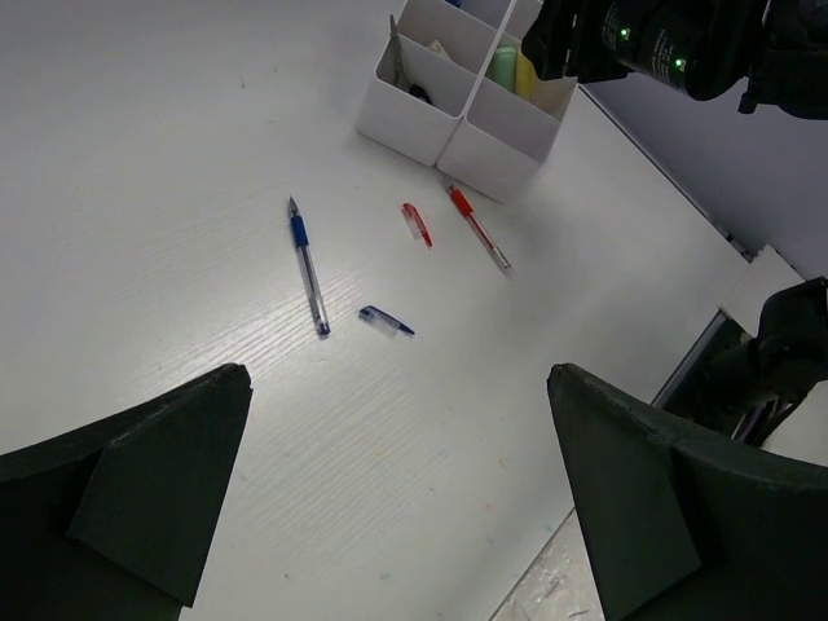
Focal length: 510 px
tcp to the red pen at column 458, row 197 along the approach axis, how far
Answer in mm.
347 mm.
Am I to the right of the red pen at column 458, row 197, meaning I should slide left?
No.
